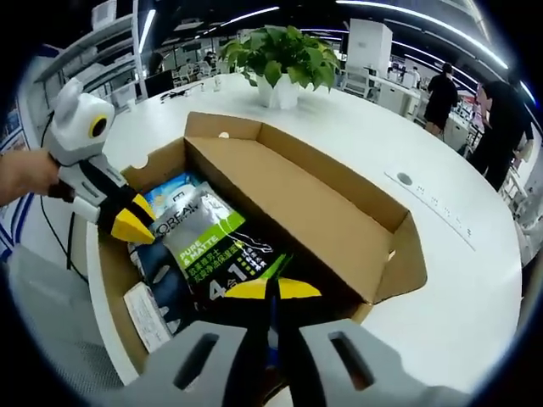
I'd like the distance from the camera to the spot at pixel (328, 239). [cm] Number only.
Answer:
13.6
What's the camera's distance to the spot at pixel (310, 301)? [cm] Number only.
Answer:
7.5
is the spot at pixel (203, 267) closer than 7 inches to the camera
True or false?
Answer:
True
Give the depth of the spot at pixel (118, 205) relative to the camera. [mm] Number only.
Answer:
134
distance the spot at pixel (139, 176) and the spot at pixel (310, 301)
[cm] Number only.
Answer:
26.3
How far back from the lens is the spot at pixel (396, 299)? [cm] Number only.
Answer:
15.4
